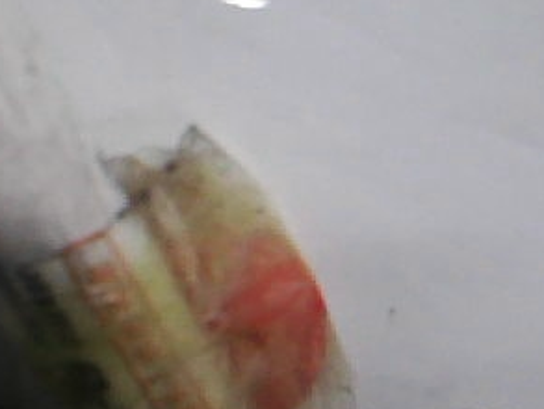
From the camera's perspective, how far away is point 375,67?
0.109 meters

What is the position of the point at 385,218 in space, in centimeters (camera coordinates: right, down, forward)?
(1.4, 0.2, 11.6)

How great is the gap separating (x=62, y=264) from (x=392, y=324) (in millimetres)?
52

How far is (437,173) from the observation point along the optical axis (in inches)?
4.51

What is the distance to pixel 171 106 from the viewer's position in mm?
106

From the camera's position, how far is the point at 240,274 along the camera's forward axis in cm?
10.2

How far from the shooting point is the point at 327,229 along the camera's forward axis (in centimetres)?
11.5

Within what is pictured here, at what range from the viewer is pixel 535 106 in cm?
11.4

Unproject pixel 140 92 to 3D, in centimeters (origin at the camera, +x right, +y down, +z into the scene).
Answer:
(-1.5, -1.3, 10.5)

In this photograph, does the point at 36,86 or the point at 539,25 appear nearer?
the point at 36,86

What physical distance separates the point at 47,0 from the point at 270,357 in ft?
0.154

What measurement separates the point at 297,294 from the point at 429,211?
0.021m

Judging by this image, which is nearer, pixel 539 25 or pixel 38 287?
pixel 38 287

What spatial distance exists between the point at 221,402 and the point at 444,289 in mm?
38

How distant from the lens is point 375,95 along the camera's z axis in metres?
0.110

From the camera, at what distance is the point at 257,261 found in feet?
0.342

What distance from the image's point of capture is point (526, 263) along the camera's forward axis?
121mm

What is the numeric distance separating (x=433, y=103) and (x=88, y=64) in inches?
1.62

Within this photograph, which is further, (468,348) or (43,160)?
(468,348)

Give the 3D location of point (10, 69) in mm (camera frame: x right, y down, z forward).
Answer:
(-22, -11, 78)
